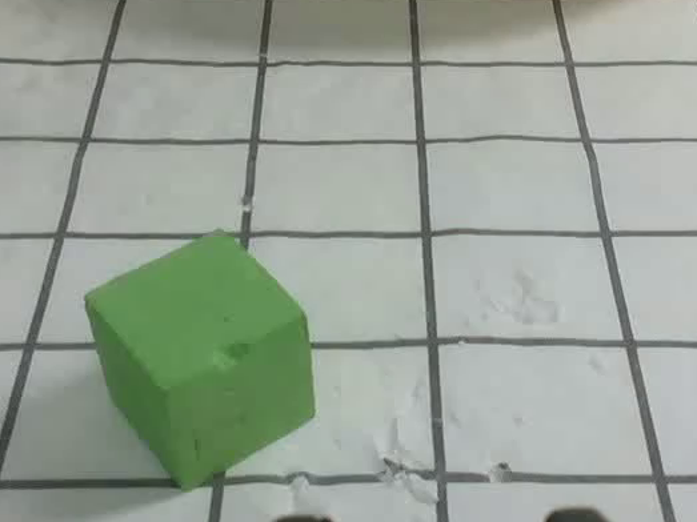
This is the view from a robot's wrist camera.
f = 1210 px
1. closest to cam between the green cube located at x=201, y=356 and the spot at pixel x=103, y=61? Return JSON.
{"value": "green cube located at x=201, y=356"}
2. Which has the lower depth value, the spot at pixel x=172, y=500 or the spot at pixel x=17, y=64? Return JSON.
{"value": "spot at pixel x=172, y=500"}
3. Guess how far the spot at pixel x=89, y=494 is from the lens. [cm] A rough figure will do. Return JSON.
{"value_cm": 26}
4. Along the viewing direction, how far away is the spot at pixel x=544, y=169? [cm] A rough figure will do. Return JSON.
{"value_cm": 34}
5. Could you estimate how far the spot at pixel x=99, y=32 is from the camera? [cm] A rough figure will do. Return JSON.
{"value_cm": 40}
